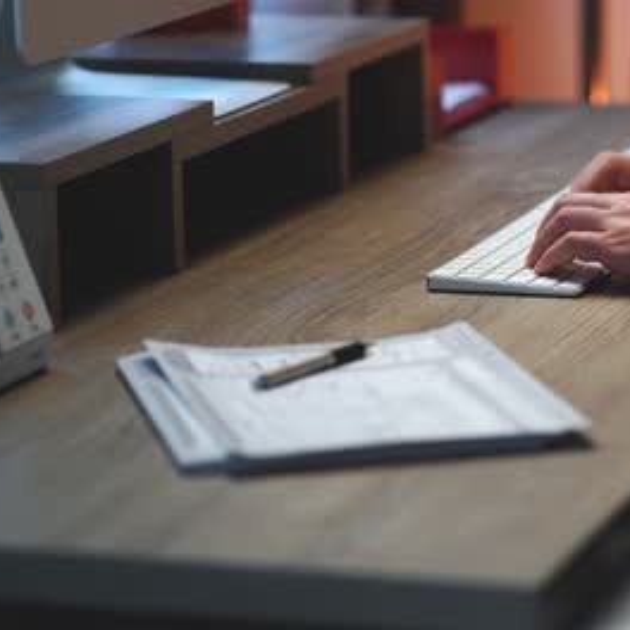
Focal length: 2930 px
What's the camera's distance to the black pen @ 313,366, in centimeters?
212.3 cm

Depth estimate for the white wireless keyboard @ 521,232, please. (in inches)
99.5 in

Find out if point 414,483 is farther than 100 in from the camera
no

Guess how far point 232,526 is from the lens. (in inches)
74.5 in

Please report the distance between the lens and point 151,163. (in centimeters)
244.2 cm

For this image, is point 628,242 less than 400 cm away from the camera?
yes

